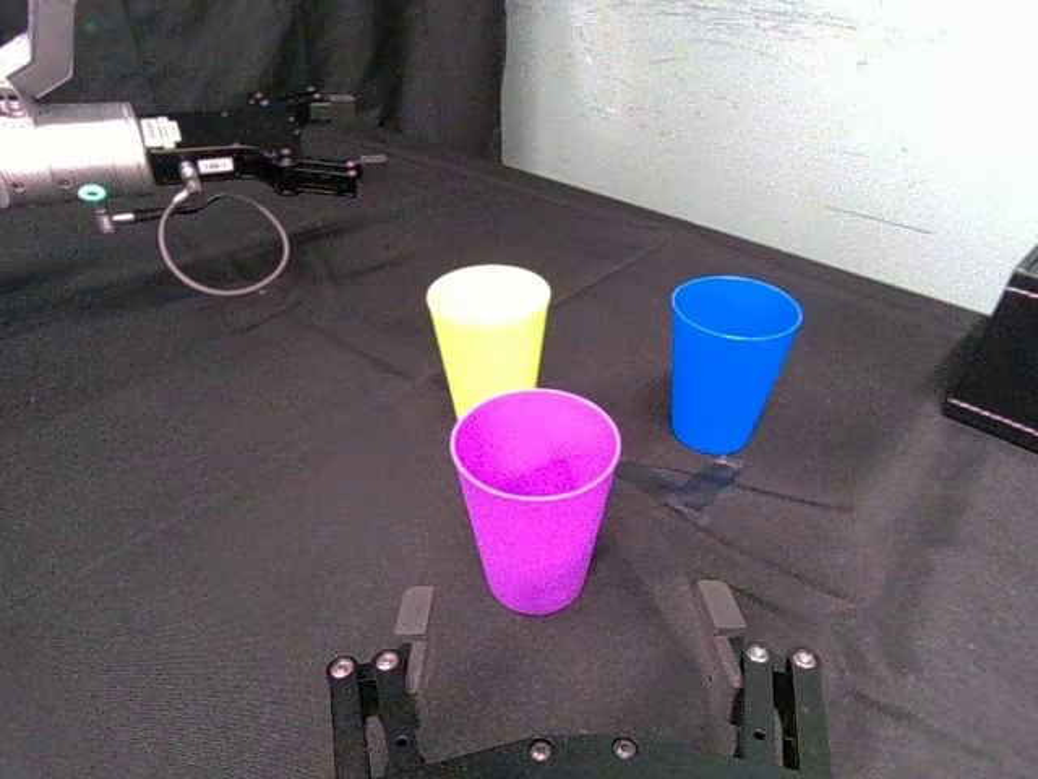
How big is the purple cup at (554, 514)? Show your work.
True span ≈ 9.0 cm
Endpoints: (520, 391), (577, 594)
Apparent span = √((577 - 520)² + (594 - 391)²) = 211 px
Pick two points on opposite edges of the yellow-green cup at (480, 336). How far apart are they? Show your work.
True span ≈ 5.6 cm
Endpoints: (440, 347), (545, 320)
Apparent span = √((545 - 440)² + (347 - 320)²) = 108 px
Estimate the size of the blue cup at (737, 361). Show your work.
True span ≈ 9.5 cm
Endpoints: (737, 276), (737, 450)
Apparent span = 450 - 276 = 174 px
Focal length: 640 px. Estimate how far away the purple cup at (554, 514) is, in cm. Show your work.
Depth = focal length · true span / apparent span = 640 · 9.0 / 211 = 27.3 cm
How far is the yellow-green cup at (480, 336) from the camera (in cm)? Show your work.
Depth = focal length · true span / apparent span = 640 · 5.6 / 108 = 33.2 cm
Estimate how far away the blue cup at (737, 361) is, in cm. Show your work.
Depth = focal length · true span / apparent span = 640 · 9.5 / 174 = 34.9 cm
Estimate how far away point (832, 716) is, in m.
0.240
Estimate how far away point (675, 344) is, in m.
0.332
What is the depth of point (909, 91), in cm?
66.1
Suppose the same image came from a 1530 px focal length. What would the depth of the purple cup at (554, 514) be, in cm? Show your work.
Depth = focal length · true span / apparent span = 1530 · 9.0 / 211 = 65.3 cm
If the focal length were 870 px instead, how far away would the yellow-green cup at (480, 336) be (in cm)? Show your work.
Depth = focal length · true span / apparent span = 870 · 5.6 / 108 = 45.1 cm
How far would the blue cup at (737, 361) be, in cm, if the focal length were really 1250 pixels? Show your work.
Depth = focal length · true span / apparent span = 1250 · 9.5 / 174 = 68.2 cm
